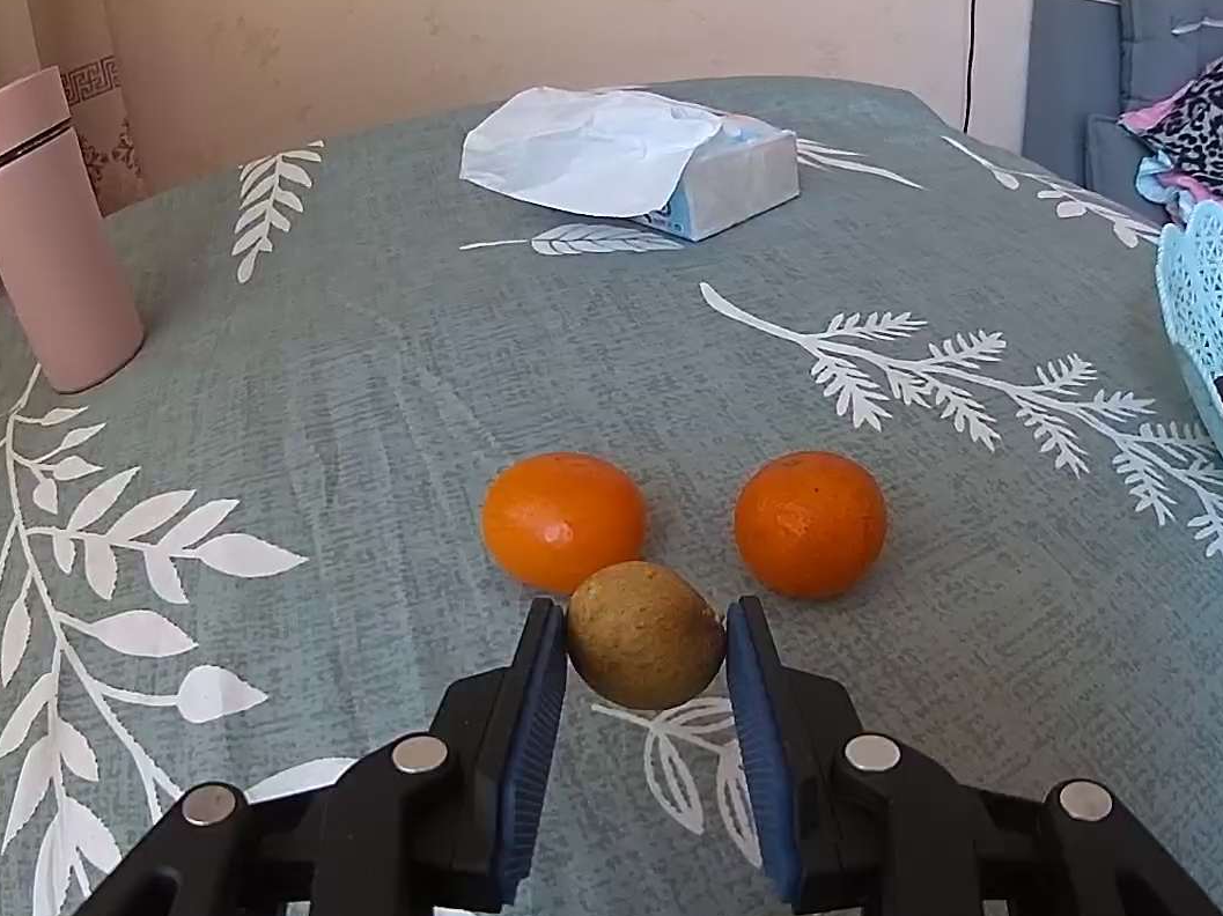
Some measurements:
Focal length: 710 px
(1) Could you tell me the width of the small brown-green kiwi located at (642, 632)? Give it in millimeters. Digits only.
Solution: 28
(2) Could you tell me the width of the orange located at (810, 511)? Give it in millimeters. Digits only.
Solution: 38
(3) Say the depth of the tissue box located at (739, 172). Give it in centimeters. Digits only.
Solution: 34
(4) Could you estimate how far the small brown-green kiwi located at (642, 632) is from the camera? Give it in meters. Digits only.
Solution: 0.11
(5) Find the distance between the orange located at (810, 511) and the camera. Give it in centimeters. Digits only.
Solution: 16
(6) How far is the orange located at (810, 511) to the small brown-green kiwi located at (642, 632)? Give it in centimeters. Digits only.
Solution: 6
